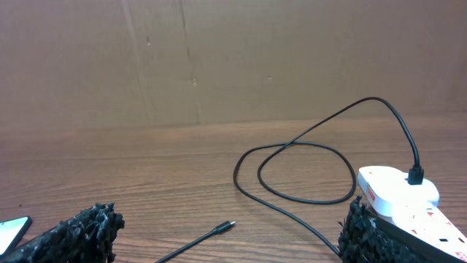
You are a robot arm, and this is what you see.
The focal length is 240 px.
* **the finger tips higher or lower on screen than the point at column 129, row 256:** Higher
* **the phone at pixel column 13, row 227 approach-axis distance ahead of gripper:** 18.7 cm
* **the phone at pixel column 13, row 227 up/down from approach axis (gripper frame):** Down by 20.8 cm
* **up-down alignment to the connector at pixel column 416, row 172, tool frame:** Down by 9.0 cm
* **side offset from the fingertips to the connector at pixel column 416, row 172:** Right by 22.0 cm
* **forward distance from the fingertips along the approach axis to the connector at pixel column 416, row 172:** 16.4 cm
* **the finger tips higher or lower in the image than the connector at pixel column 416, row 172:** Lower
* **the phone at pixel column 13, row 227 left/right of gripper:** Left
